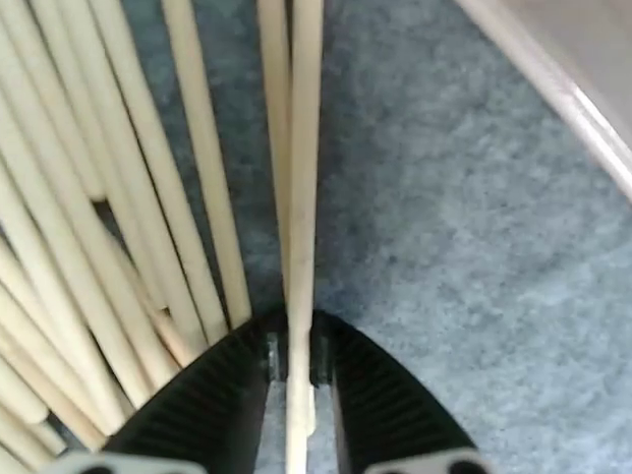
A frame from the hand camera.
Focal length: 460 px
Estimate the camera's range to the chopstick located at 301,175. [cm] The chopstick located at 301,175 sits about 11.7 centimeters away.
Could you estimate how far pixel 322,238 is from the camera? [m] I'd say 0.134 meters.
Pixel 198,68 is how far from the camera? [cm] Around 11.6 centimeters.
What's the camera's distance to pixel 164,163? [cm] Roughly 12.3 centimeters from the viewpoint.
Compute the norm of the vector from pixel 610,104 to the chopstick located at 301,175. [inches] Around 3.3 inches.
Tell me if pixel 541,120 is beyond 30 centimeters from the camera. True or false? false
